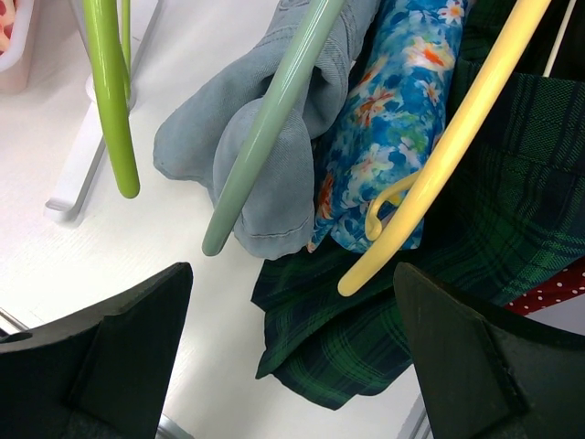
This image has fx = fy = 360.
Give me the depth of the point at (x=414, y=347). About 12.5 centimetres
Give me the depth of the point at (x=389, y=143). About 20.9 centimetres
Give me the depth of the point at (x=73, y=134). About 46.4 centimetres
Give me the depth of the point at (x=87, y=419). About 7.6 centimetres
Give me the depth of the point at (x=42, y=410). About 6.4 centimetres
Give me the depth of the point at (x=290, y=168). About 20.9 centimetres
